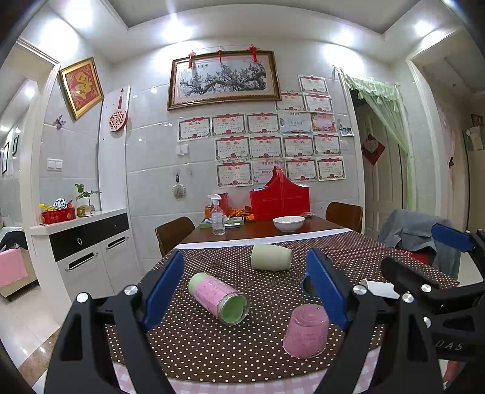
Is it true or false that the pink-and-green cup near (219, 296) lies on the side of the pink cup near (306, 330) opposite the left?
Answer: false
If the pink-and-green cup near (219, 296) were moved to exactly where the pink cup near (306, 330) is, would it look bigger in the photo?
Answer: yes
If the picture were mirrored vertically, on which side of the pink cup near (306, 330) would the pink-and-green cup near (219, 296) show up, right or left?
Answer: left
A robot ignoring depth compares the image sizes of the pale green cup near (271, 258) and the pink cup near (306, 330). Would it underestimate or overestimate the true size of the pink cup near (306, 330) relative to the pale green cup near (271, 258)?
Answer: overestimate
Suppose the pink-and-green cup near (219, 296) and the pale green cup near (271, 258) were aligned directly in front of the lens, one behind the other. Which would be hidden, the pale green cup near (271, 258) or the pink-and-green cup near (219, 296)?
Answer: the pale green cup
